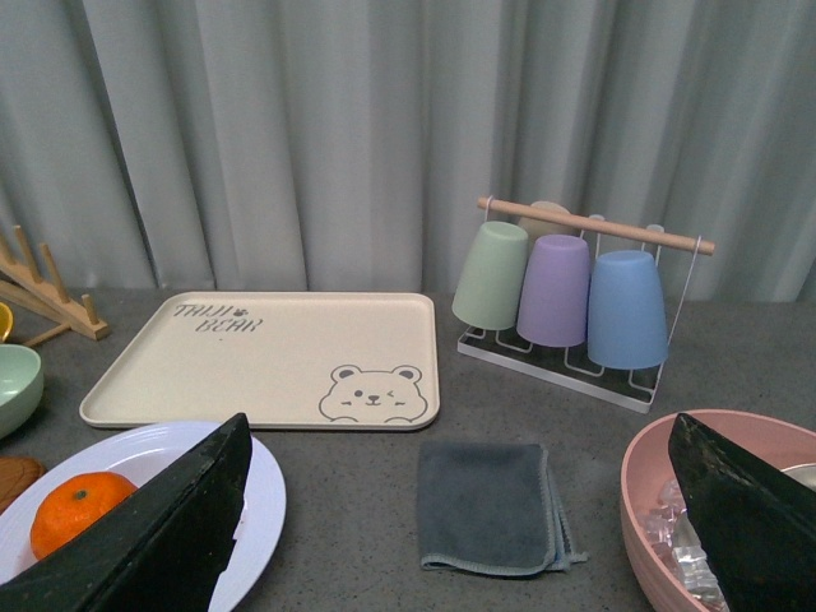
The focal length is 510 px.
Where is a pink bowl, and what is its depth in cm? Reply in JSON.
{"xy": [786, 445], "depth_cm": 39.1}
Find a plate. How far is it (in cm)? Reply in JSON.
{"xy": [137, 453], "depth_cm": 45.3}
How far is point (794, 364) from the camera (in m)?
0.629
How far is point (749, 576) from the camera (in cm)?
8.1
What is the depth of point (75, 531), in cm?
35.1
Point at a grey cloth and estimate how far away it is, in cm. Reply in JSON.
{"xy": [491, 517], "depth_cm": 42.3}
